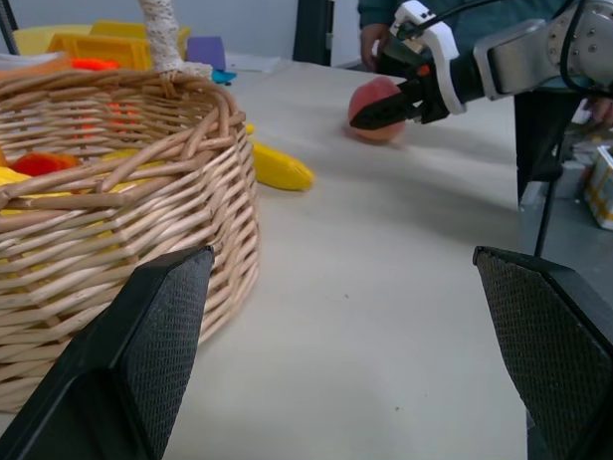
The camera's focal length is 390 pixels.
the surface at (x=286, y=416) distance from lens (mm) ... 180
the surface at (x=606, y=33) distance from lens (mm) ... 293
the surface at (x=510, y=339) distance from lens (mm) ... 86
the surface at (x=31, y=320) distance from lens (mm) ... 145
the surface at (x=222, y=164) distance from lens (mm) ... 183
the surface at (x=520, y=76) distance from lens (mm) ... 348
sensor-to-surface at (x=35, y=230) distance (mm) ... 131
